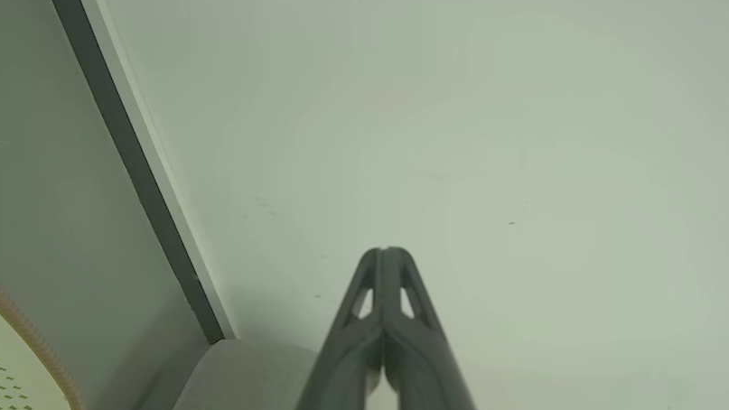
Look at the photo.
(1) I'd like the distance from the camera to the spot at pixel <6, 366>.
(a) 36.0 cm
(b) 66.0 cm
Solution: a
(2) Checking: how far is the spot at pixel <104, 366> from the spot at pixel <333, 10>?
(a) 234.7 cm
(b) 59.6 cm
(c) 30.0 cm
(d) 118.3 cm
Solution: b
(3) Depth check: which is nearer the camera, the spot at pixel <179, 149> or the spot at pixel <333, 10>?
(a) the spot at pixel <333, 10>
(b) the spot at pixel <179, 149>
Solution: a
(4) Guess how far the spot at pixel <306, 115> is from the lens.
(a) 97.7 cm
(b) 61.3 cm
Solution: b
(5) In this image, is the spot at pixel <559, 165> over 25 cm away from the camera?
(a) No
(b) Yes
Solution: b
